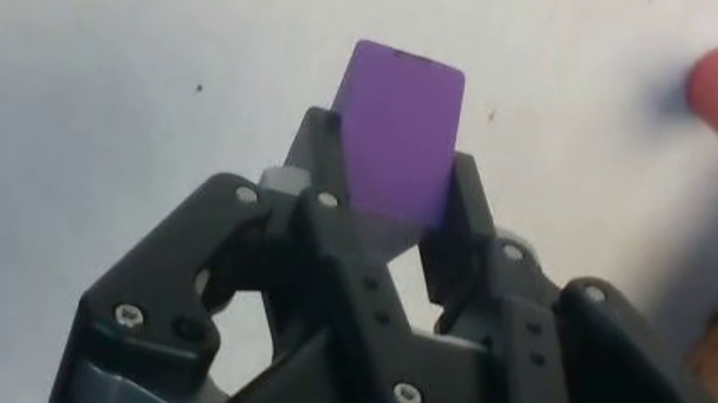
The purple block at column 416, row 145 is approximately 24 mm in width.
